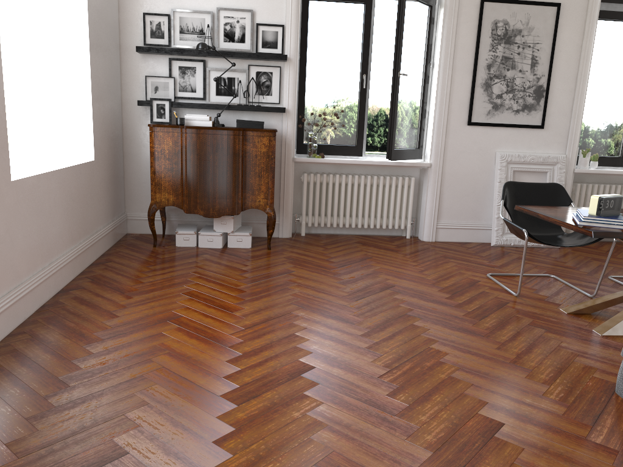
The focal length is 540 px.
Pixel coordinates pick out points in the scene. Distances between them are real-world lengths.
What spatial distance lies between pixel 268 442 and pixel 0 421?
45.5 inches

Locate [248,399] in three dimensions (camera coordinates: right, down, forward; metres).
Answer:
(-0.30, 0.79, 2.56)

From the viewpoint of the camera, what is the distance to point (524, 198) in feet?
15.6

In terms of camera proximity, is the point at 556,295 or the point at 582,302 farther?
the point at 556,295

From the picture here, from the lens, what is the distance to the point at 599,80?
6375 mm

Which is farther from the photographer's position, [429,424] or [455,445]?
[429,424]

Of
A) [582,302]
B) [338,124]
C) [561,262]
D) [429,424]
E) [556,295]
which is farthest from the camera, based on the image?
[338,124]

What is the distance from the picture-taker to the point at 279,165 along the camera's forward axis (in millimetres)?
5969

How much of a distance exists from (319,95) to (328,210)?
1295 millimetres

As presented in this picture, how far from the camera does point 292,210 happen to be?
6120mm

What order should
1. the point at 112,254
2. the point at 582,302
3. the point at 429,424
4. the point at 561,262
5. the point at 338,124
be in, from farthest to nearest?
1. the point at 338,124
2. the point at 561,262
3. the point at 112,254
4. the point at 582,302
5. the point at 429,424

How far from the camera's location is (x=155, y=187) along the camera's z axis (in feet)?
17.3

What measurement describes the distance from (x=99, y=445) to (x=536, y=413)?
197 cm

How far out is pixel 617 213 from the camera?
11.3 feet

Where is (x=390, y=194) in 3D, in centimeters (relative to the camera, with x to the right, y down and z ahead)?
(93, -46, 639)

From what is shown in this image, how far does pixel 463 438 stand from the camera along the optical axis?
232 cm

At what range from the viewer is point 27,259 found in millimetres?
3449

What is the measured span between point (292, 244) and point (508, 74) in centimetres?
302

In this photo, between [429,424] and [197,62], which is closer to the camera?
[429,424]

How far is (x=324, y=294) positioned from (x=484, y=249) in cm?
258

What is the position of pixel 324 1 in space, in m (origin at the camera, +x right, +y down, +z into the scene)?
(0.14, -2.52, 5.93)

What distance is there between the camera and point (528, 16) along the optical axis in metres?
5.86

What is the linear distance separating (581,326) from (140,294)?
3.16 metres
